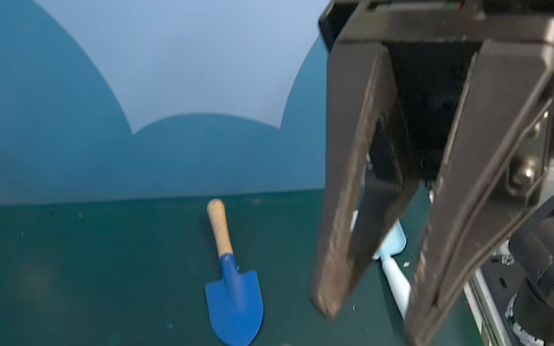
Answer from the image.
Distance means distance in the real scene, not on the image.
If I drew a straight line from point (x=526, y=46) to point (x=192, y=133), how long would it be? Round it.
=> 55 cm
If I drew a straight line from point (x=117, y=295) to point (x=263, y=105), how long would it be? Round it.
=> 29 cm
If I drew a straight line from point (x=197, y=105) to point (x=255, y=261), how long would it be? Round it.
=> 23 cm
